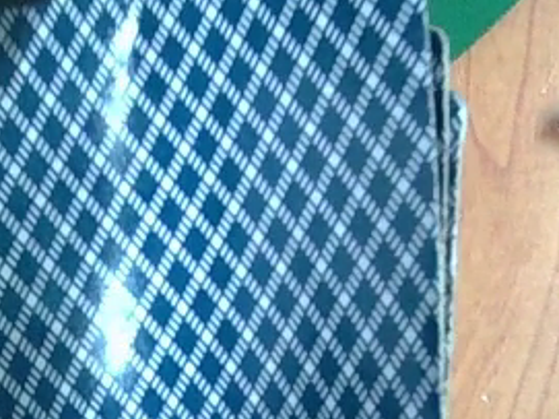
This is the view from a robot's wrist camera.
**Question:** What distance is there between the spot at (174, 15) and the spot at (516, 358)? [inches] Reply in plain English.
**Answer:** Straight line: 6.7 in.

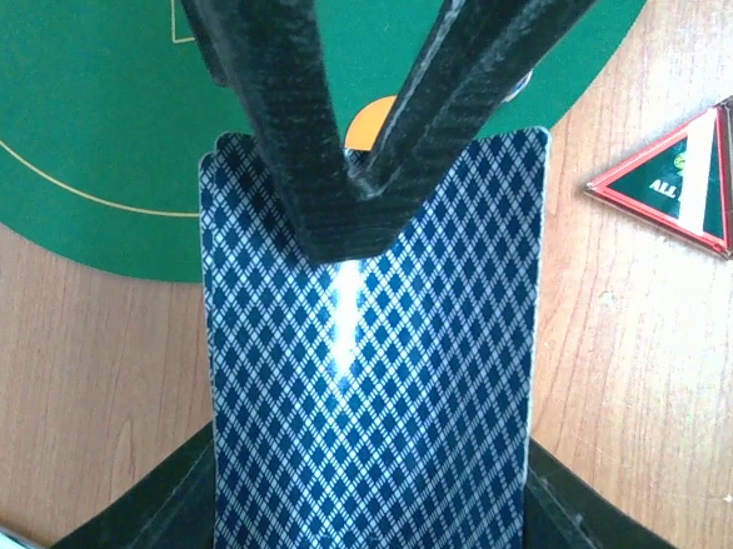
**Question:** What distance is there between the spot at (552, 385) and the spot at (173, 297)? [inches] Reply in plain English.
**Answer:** Straight line: 7.6 in.

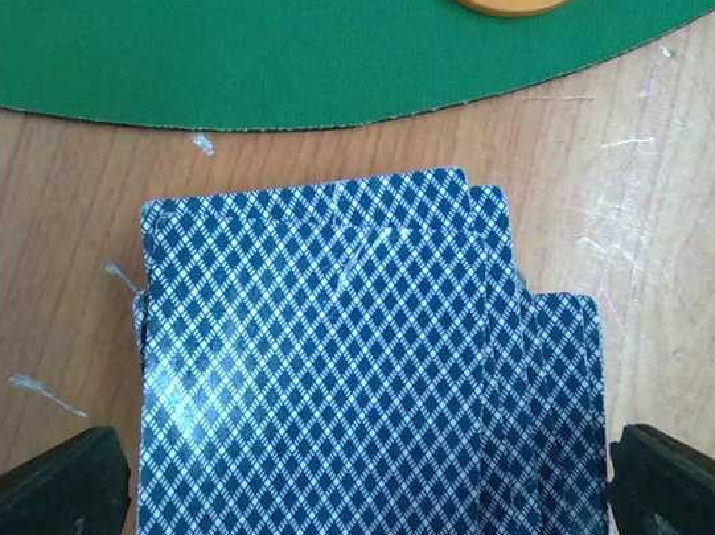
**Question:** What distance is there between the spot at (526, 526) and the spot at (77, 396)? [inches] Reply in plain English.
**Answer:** Straight line: 3.8 in.

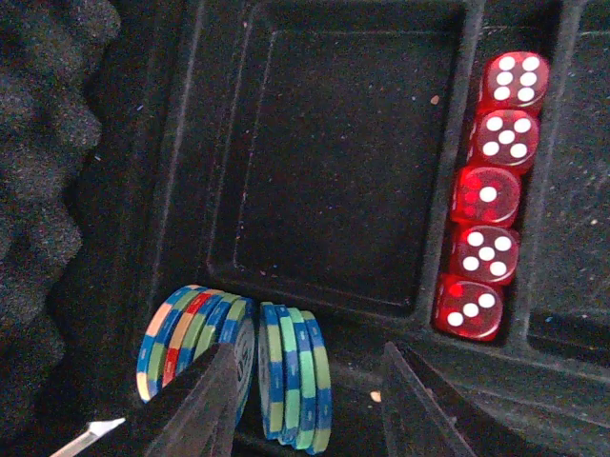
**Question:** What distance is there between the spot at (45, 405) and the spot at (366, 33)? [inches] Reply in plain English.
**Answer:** Straight line: 5.7 in.

